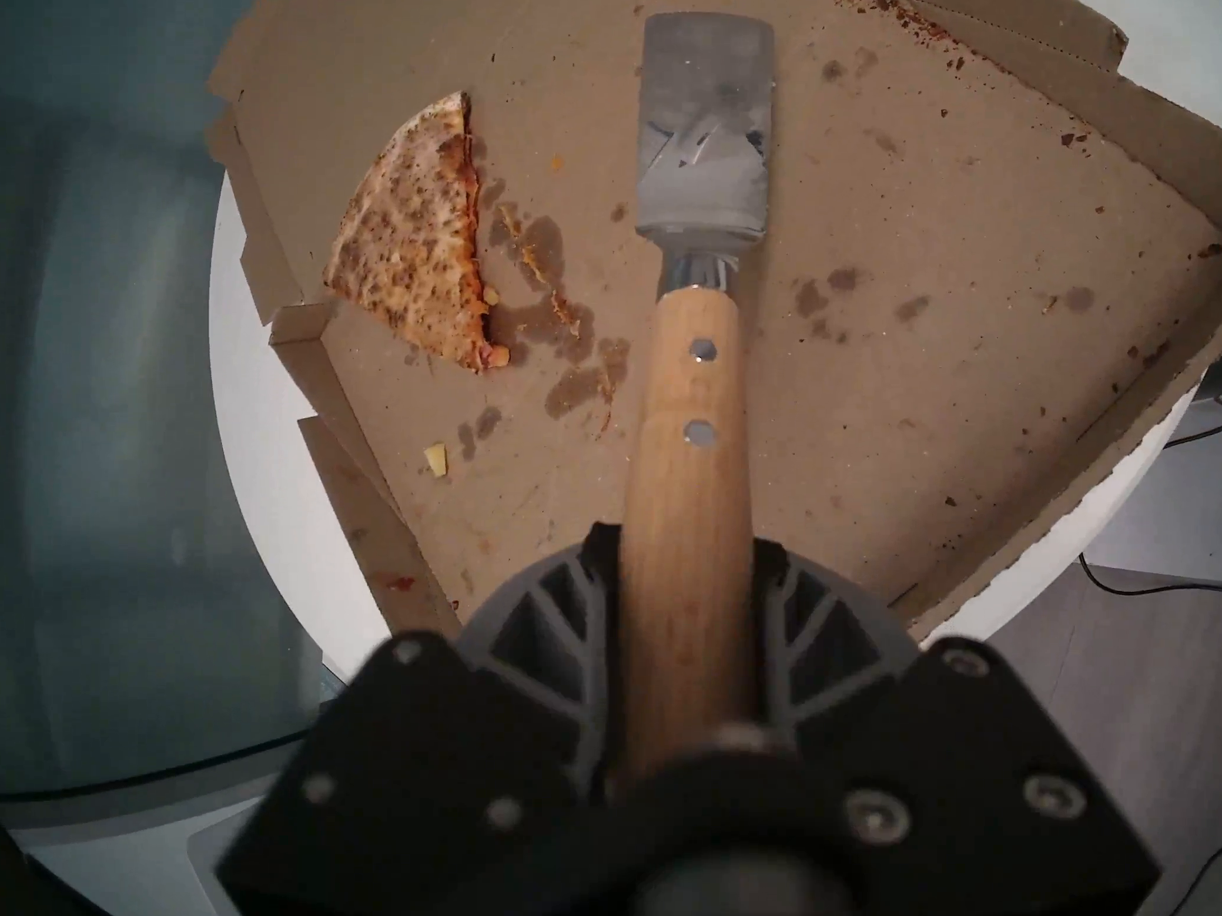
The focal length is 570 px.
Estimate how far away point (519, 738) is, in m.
0.065
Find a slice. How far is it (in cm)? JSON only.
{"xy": [402, 262], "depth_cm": 37.2}
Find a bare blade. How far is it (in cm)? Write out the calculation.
Location: (710, 63)
Edge pixels: (639, 133), (769, 139)
Apparent size = sqrt((769 - 639)^2 + (139 - 133)^2) = 130 px
True size: about 5.1 cm
Depth = focal length * true size / apparent size = 570 * 5.1 / 130 = 22.4 cm
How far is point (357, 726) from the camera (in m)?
0.063
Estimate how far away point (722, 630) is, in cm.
9.6
